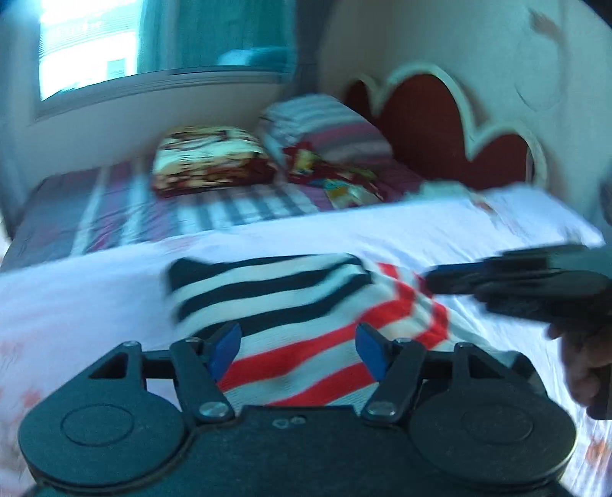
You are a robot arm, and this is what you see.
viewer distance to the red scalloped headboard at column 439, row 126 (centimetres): 117.1
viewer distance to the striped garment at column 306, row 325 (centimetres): 20.6
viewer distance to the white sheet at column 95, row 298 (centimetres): 24.6
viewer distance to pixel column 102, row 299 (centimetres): 24.7
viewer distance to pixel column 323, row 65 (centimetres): 153.4
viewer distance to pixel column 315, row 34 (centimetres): 136.4
